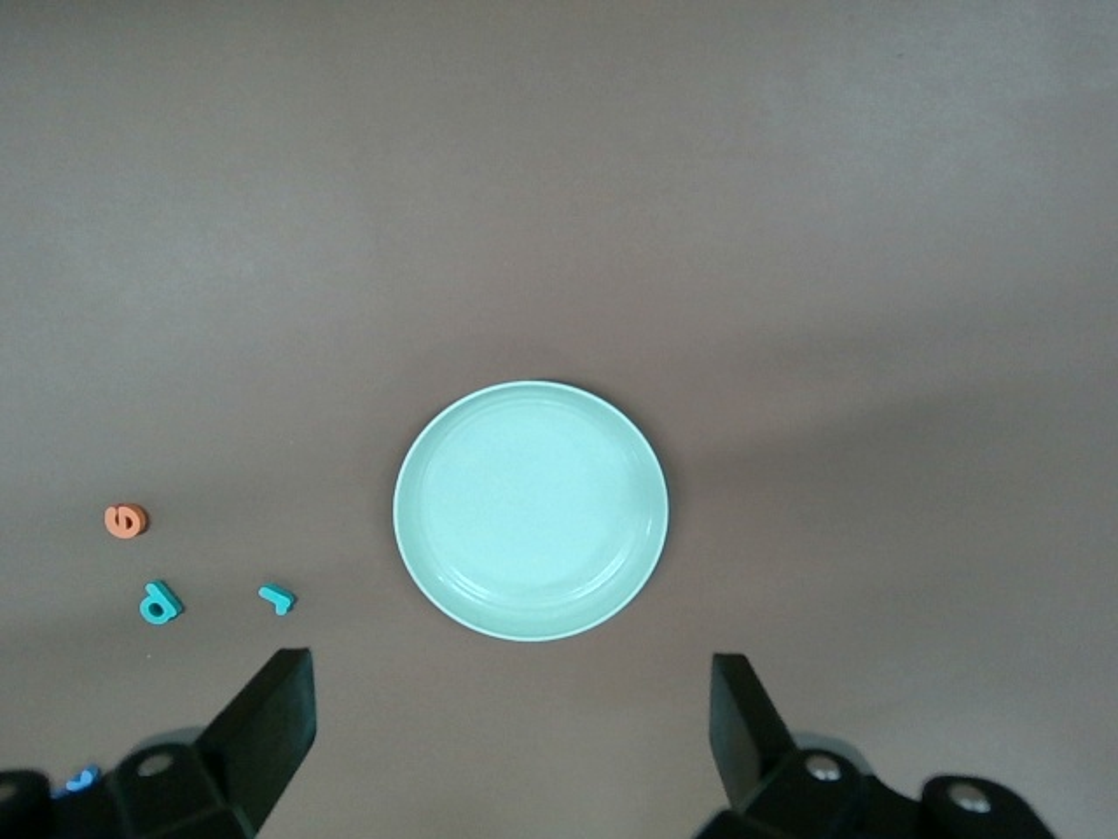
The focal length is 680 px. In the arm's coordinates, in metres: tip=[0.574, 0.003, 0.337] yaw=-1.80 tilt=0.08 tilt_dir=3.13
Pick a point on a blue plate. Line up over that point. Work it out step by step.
Blue plate: pixel (530, 511)
Spot straight below the gripper: (536, 417)
Gap right in the image ~ -0.006 m
Gap up in the image ~ -0.072 m
Image right, in the arm's axes = (cos(yaw), sin(yaw)) = (cos(-1.80), sin(-1.80)) = (-0.227, -0.974)
Image up, in the arm's axes = (-sin(yaw), cos(yaw)) = (0.974, -0.227)
Move = gap right * image right + gap up * image up = -0.006 * (-0.227, -0.974) + (-0.072) * (0.974, -0.227) = (-0.069, 0.022) m
New position = tip + move = (0.574, 0.003) + (-0.069, 0.022) = (0.505, 0.025) m
Length of the move = sqrt((-0.069)**2 + 0.022**2) = 0.072 m
Lined up already (within 0.02 m)? 0.072 >= 0.02, so no
